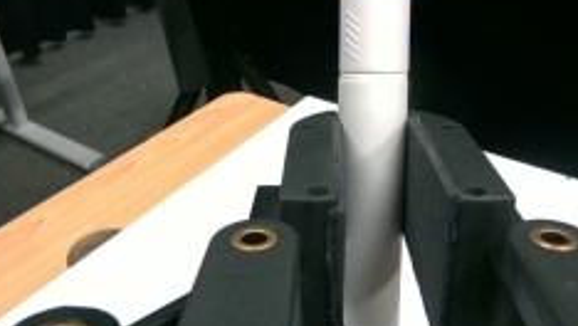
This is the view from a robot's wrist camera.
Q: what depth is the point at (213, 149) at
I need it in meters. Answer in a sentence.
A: The depth of the point at (213, 149) is 0.496 meters.
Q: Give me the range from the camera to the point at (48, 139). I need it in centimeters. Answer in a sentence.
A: The camera is separated from the point at (48, 139) by 166.8 centimeters.
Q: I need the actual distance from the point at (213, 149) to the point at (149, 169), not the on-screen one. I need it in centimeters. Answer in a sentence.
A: The Euclidean distance from the point at (213, 149) to the point at (149, 169) measures 5.9 centimeters.
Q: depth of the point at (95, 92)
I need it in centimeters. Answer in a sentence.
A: The distance from the camera to the point at (95, 92) is 196.8 centimeters.
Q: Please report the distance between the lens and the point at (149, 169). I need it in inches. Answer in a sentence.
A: The distance between the lens and the point at (149, 169) is 18.7 inches.
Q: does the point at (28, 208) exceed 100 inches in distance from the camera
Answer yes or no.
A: no
